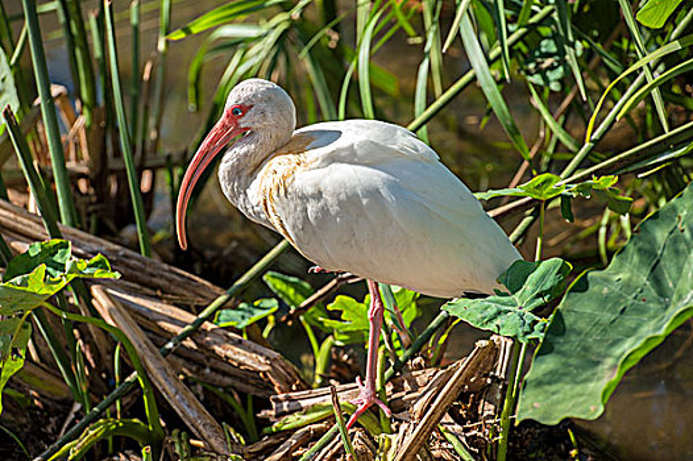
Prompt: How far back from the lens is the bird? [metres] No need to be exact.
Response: 1.2 m

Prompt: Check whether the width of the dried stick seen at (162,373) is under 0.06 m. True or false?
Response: true

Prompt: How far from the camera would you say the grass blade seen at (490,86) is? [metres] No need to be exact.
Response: 1.3 m

